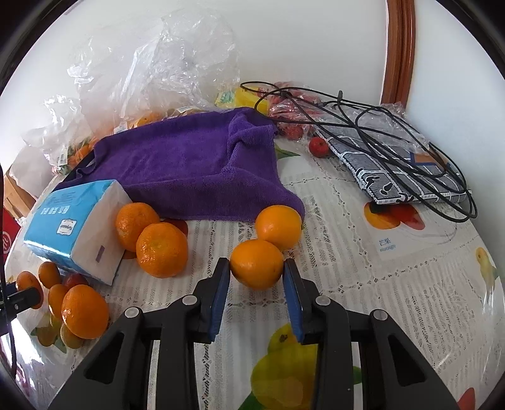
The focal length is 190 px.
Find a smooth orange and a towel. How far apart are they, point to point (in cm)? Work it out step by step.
Smooth orange: at (256, 268), depth ≈ 10.6 cm
Towel: at (189, 166), depth ≈ 23.5 cm
Offset across the image ≈ 12.7 cm
Depth offset = 23.5 - 10.6 = 12.9 cm
Total distance = √(offset across the image² + depth offset²) = √(12.7² + 12.9²) = 18.1 cm
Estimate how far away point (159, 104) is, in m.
0.305
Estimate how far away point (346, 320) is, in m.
0.063
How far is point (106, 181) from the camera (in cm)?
13.8
